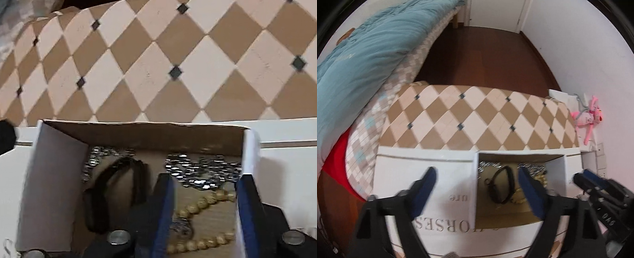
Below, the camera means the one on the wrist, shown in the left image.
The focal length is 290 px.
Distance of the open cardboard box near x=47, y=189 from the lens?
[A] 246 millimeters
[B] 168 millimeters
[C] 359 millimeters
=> [A]
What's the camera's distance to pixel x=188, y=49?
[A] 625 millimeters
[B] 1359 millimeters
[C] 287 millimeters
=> [C]
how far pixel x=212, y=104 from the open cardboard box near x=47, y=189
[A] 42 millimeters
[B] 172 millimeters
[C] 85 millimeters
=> [B]
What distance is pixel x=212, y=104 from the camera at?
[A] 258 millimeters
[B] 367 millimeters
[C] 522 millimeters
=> [A]
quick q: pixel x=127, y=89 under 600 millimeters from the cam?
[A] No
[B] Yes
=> [B]
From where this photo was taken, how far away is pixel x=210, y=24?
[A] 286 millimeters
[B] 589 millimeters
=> [A]
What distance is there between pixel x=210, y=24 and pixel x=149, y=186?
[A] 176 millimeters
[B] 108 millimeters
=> [A]
